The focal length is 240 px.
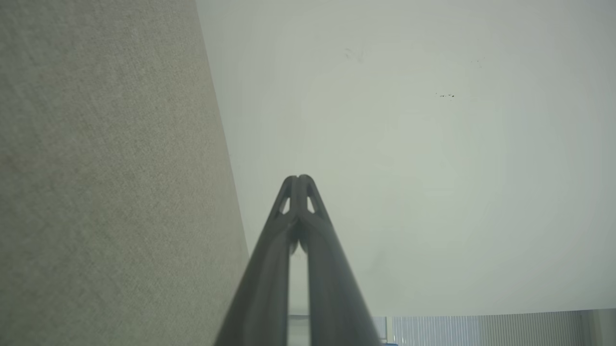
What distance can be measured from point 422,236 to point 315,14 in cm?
81.3

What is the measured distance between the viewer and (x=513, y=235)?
0.831 metres

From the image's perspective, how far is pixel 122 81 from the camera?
0.176m

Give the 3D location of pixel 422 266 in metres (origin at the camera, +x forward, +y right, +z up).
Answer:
(0.923, 0.465, -0.403)

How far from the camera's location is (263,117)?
60.6 cm

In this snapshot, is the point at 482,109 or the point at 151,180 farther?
the point at 482,109

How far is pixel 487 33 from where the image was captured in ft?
1.630

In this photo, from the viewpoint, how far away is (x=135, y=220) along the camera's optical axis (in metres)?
0.190

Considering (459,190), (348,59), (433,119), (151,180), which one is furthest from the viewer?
(459,190)

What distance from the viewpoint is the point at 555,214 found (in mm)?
742

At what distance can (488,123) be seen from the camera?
61.9 cm

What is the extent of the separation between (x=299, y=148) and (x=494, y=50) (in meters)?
0.521

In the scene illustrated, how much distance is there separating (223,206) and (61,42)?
290mm

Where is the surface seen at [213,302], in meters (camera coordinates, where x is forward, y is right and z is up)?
(0.340, -0.134, -0.201)

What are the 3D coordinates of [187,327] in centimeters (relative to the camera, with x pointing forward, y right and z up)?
(26.8, -13.8, -18.9)

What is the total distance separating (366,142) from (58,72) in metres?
0.608

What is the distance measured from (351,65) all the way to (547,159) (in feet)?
2.243

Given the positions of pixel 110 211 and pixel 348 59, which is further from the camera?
pixel 348 59

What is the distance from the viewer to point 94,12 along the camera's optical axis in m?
0.149

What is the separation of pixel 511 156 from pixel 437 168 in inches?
8.65

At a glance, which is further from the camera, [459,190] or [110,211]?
[459,190]

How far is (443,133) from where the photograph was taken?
637 millimetres

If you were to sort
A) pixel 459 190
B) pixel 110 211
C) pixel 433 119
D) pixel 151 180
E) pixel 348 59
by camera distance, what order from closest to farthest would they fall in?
pixel 110 211 < pixel 151 180 < pixel 348 59 < pixel 433 119 < pixel 459 190
